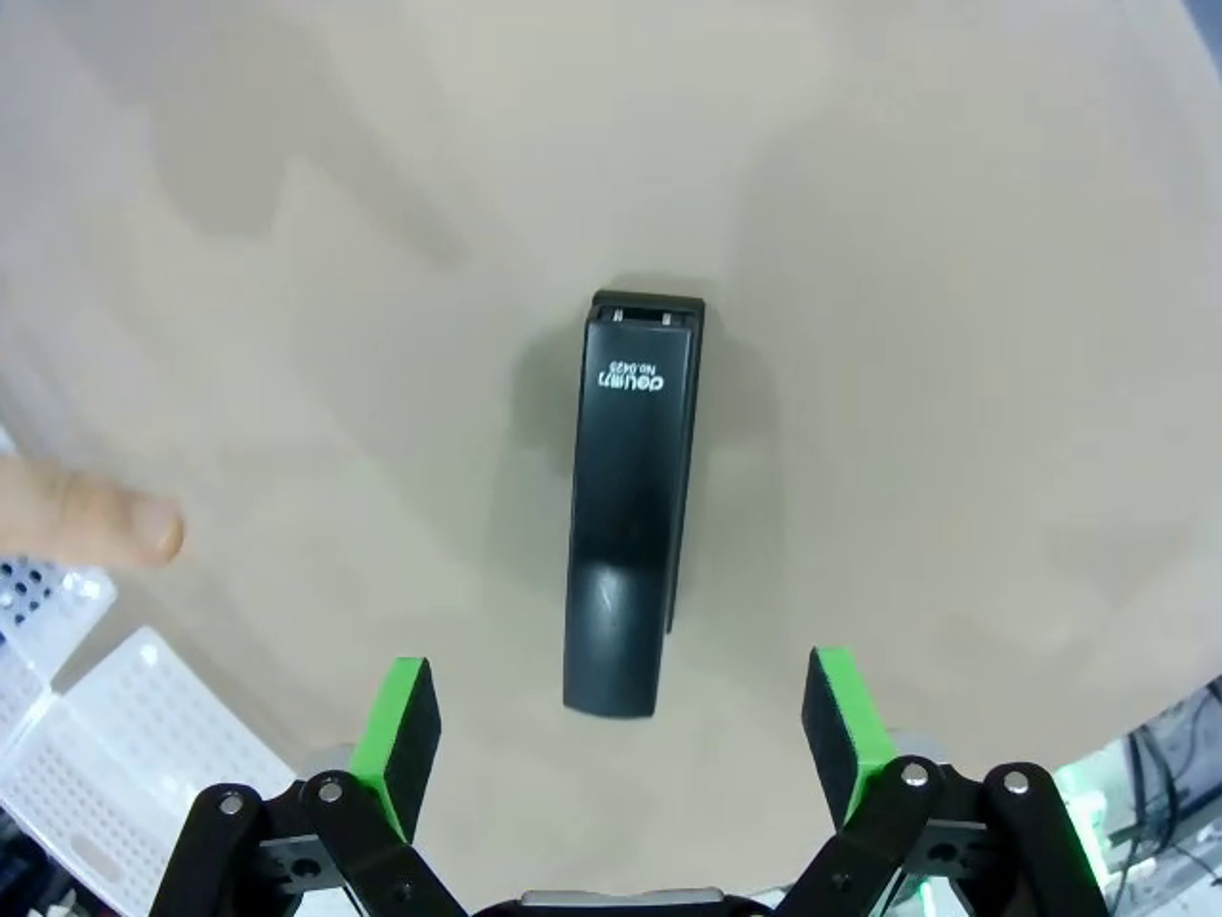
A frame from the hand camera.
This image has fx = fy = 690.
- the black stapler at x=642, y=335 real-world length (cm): 12
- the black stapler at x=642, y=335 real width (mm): 29
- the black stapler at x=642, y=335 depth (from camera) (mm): 168
